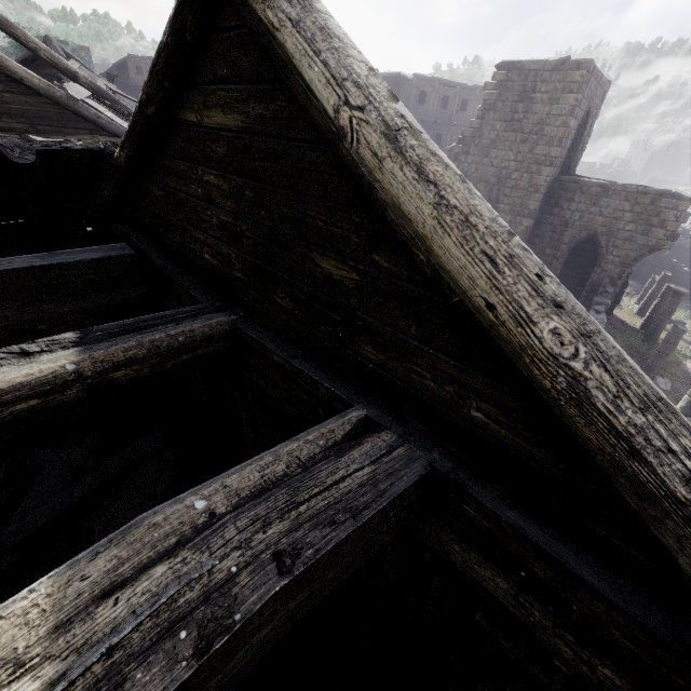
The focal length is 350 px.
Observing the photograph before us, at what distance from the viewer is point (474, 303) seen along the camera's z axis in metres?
1.46

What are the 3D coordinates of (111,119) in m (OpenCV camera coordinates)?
(-6.23, -6.03, 9.20)

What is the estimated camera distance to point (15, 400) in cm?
223

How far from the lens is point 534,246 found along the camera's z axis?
64.8 ft

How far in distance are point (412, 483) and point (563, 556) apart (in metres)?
0.70

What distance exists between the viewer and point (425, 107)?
29.3 metres

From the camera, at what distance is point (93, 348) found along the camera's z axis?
2561 mm

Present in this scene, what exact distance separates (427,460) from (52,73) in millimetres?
26209

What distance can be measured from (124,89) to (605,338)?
66078 mm

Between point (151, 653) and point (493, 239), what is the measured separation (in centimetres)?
194

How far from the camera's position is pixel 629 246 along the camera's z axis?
671 inches

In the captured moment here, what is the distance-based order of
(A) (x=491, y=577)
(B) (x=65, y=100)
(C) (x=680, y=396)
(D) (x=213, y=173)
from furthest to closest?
(C) (x=680, y=396)
(B) (x=65, y=100)
(D) (x=213, y=173)
(A) (x=491, y=577)

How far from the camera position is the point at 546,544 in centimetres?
156

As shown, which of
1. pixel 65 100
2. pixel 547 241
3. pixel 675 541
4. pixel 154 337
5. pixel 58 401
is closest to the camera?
pixel 675 541

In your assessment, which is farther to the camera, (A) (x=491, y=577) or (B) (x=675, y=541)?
(A) (x=491, y=577)

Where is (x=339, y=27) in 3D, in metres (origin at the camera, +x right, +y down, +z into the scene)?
(-0.03, -1.76, 1.91)

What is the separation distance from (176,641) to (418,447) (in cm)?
133

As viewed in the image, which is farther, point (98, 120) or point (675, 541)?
point (98, 120)

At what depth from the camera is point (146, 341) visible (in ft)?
8.96

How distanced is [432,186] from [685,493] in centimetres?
147

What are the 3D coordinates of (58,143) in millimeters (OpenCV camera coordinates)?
(-3243, -2290, 3908)

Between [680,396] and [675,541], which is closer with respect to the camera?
[675,541]

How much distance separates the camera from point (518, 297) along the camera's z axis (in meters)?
1.38
